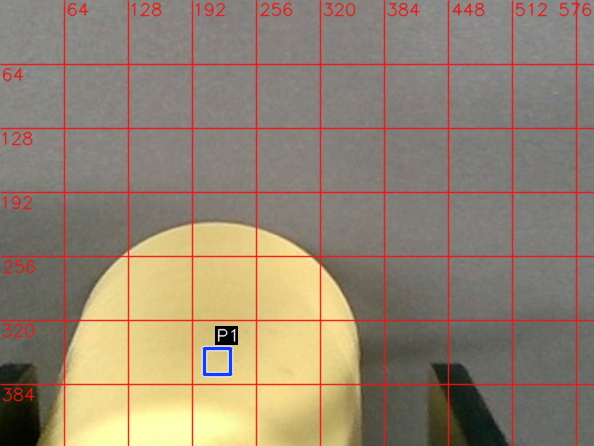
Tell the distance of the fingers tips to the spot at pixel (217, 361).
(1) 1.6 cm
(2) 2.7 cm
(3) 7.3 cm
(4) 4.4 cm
(4) 4.4 cm

